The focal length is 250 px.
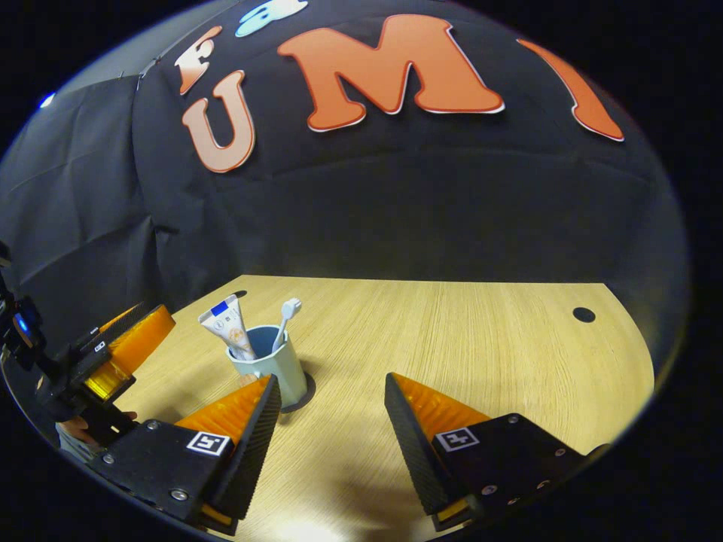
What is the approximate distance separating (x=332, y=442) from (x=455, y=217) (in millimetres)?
413

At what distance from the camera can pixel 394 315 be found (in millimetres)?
450

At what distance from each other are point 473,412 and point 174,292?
3.416ft

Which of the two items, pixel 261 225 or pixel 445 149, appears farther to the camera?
pixel 261 225

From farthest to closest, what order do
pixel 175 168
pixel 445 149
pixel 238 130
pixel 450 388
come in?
pixel 175 168 → pixel 238 130 → pixel 445 149 → pixel 450 388

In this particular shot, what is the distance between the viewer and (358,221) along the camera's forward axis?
1.536 feet

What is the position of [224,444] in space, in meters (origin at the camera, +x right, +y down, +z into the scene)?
(-0.047, 0.072, 0.055)

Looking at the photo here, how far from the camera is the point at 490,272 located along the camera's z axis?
1.361 ft

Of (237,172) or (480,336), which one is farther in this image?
(237,172)

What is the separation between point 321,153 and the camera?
0.402 m

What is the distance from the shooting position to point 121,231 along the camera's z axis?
0.553 metres

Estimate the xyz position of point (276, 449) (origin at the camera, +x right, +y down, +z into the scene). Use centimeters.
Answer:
(-9.0, 24.3, 19.8)

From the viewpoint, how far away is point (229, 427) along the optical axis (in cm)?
7.3

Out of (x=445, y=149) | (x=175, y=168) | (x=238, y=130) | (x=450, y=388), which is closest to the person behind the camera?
(x=450, y=388)

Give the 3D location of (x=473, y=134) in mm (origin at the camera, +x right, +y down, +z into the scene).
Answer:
(179, -232, 282)

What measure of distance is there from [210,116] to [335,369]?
2.341 ft

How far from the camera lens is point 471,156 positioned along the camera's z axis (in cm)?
30.7

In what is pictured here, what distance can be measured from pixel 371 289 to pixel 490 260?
0.265m

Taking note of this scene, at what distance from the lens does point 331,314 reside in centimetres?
48.2

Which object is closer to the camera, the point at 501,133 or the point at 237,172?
the point at 501,133

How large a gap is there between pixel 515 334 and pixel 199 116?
0.898 meters

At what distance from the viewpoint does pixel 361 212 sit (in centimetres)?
45.3

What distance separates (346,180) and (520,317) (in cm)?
42.4
